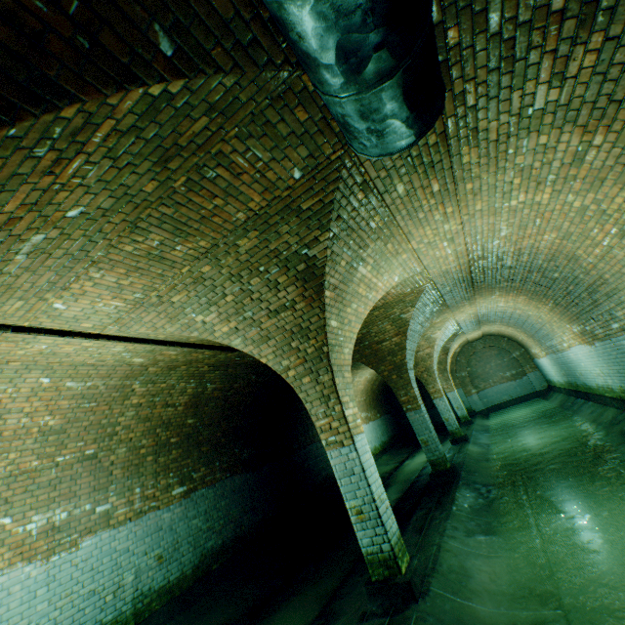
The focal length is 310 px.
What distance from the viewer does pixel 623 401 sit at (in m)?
8.18

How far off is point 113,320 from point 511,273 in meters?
8.56

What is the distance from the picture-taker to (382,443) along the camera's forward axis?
18422 millimetres

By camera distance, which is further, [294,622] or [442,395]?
[442,395]

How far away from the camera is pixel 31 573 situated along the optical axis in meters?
4.70

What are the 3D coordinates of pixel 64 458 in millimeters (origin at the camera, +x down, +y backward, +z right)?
(2549, -5457, -4323)

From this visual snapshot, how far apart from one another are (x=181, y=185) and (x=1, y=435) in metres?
5.00

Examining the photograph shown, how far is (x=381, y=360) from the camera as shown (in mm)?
8977

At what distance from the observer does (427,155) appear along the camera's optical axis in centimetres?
330

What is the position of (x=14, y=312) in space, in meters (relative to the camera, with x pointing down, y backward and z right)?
(0.01, -3.41, -3.26)

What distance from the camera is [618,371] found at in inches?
304

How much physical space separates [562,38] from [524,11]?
0.41 meters

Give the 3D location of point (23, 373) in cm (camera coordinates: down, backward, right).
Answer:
(89, -455, -420)

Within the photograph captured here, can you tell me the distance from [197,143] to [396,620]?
5120 millimetres

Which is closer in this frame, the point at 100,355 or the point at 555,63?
the point at 555,63

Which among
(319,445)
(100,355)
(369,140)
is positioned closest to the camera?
(369,140)

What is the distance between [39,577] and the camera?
15.6ft

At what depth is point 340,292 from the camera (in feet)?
15.0

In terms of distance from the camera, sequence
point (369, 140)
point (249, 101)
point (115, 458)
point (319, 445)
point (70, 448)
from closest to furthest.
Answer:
point (369, 140), point (249, 101), point (70, 448), point (115, 458), point (319, 445)

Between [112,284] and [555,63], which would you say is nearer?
[555,63]

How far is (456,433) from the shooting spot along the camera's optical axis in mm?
12484

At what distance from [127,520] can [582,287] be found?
10.3 metres

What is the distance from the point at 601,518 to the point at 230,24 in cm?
752
